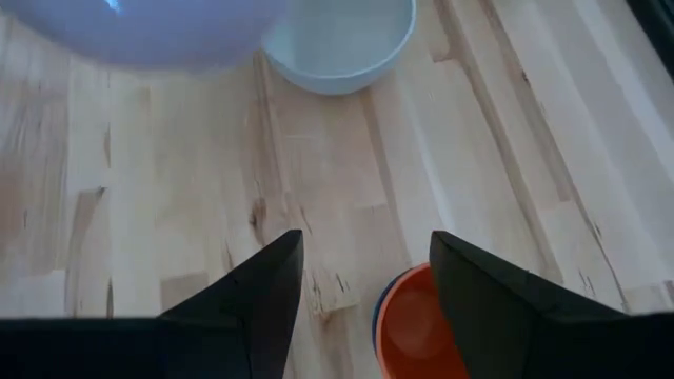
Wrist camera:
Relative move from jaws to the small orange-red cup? right 0.049 meters; down 0.143 meters; forward 0.111 meters
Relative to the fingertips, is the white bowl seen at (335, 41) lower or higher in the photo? higher
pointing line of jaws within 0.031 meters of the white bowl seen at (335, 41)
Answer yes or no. no
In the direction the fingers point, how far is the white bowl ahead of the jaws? 0.315 meters
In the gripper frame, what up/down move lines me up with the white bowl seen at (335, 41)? up 0.078 meters
